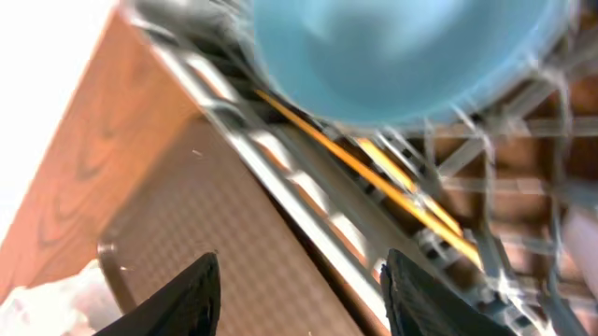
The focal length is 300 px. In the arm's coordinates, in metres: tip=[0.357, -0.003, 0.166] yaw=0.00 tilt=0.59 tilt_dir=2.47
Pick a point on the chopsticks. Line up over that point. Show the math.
Chopsticks: pixel (392, 168)
Spot straight below the gripper: (391, 199)
Offset right in the picture ≈ 0.001 m
Offset up in the picture ≈ 0.024 m
Picture right, in the arm's axes = (cos(yaw), sin(yaw)) = (cos(0.00), sin(0.00)) = (1.000, 0.000)
Picture up, in the arm's axes = (-sin(yaw), cos(yaw)) = (0.000, 1.000)
Move = offset right × picture right + offset up × picture up = 0.001 × (1.000, 0.000) + 0.024 × (0.000, 1.000) = (0.001, 0.024) m
Goal = tip + move = (0.357, -0.003) + (0.001, 0.024) = (0.358, 0.021) m
Length of the move = √(0.001² + 0.024²) = 0.024 m
Lined up already (within 0.02 m)? 0.024 ≥ 0.02, so no
